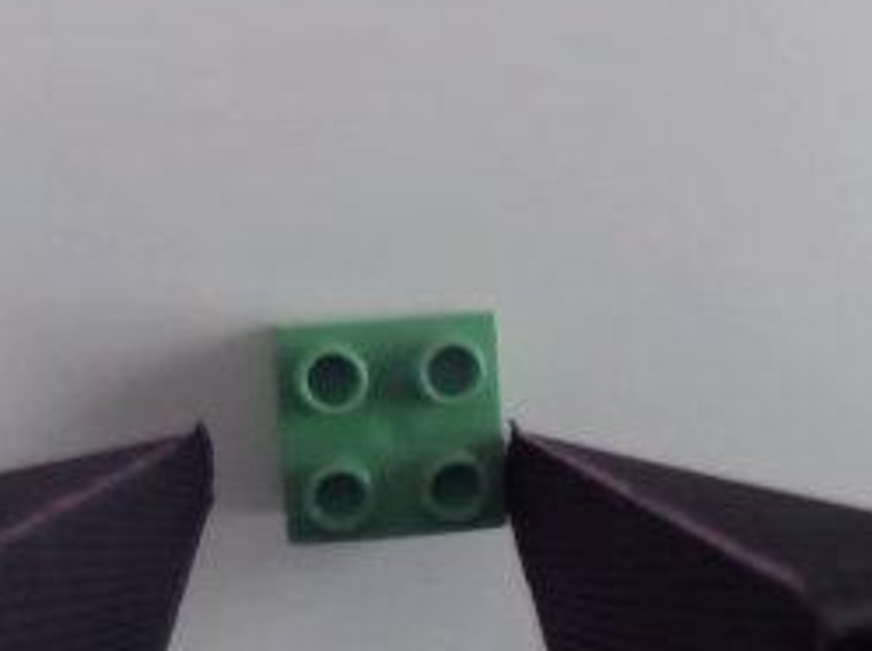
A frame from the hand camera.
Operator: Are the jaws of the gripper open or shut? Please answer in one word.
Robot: Open.
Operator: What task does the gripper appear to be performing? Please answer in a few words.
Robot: Picking up a toy brick.
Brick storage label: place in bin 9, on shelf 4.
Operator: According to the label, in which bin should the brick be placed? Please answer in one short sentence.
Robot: The brick should be placed in bin 9.
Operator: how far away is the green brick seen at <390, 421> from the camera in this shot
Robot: approximately 0.102 metres
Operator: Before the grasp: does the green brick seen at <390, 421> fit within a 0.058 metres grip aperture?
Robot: yes
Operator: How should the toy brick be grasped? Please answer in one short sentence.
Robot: Centre the jaws on two opposite sides of the brick before closing them gently.
